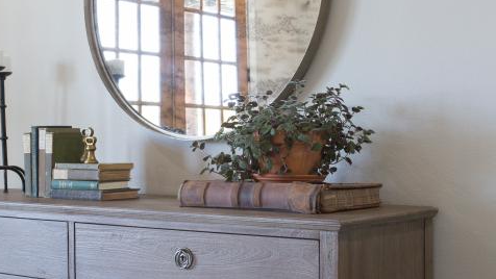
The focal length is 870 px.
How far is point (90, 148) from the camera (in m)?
2.684
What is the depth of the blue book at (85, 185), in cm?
256.1
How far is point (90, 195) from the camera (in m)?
2.549
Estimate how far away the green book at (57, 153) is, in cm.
271.9
